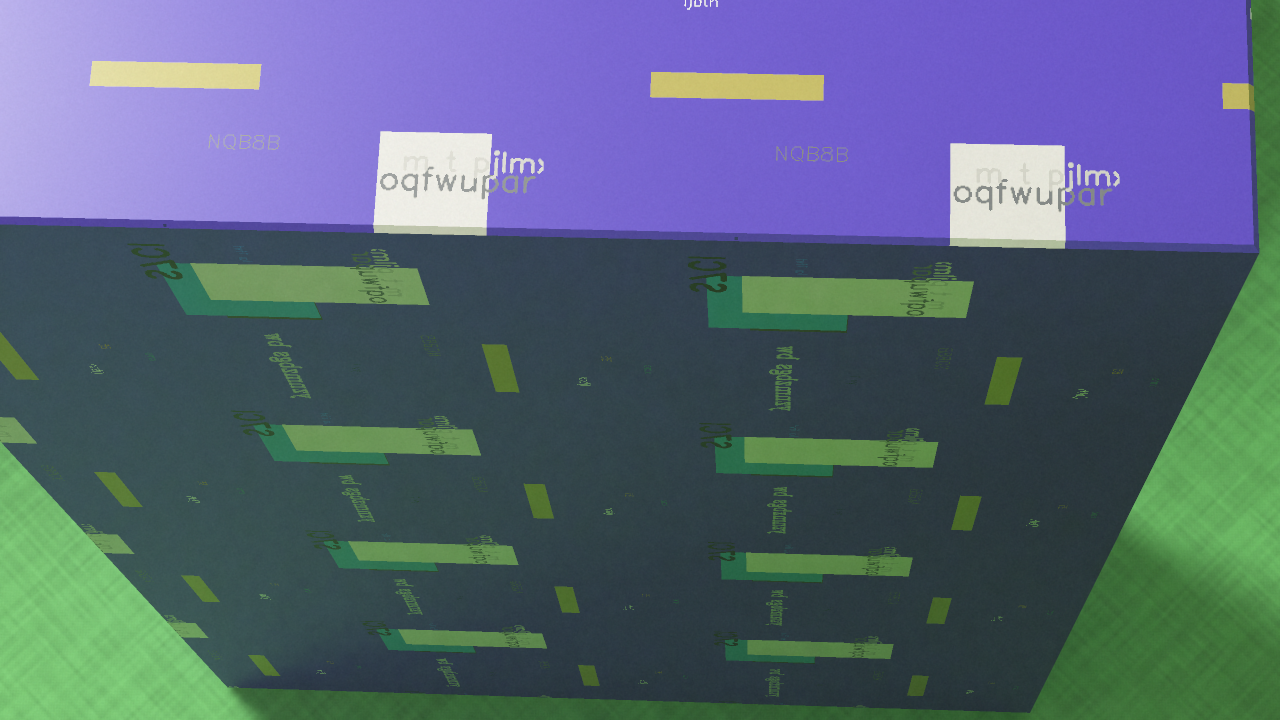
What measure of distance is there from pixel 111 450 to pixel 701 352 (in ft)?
0.374

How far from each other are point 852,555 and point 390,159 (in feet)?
0.564

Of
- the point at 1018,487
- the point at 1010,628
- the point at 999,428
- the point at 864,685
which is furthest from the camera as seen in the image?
the point at 864,685

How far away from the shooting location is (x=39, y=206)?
34.6 centimetres

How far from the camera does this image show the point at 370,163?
0.347m

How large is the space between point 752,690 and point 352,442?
20.0 centimetres

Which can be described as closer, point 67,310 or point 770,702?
point 67,310

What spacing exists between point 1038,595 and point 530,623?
107 mm

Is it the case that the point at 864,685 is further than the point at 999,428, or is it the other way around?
the point at 864,685

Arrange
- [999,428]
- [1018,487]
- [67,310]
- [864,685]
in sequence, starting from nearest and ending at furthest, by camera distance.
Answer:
[67,310], [999,428], [1018,487], [864,685]

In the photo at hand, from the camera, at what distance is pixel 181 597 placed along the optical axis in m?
0.545

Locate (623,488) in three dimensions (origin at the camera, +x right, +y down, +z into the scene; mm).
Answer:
(-3, 22, 454)

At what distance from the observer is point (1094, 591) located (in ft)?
2.073

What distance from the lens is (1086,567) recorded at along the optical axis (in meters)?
0.493

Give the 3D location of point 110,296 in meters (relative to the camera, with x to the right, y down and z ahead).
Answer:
(-0.073, -0.009, 0.372)

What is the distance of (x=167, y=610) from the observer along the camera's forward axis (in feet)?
1.827

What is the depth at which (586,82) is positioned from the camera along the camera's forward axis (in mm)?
349

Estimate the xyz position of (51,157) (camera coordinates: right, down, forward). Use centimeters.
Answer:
(-7.6, -2.6, 34.9)

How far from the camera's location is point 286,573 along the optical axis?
0.522 meters

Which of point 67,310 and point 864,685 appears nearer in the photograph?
point 67,310

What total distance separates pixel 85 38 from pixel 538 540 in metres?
0.164

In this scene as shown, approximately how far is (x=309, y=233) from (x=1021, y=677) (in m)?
0.284

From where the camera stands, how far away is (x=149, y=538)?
0.500m
